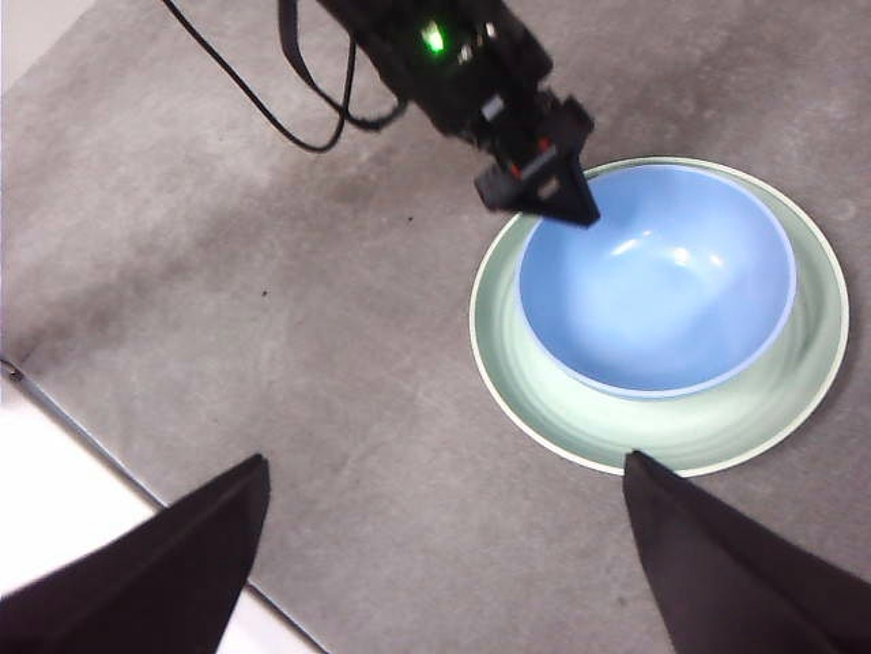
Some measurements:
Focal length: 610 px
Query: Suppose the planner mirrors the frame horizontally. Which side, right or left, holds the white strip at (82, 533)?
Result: Right.
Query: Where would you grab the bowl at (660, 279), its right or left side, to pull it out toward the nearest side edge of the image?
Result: Right.
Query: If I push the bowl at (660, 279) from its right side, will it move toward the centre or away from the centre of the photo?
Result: Toward the centre.
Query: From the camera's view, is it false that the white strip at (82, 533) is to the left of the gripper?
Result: No.
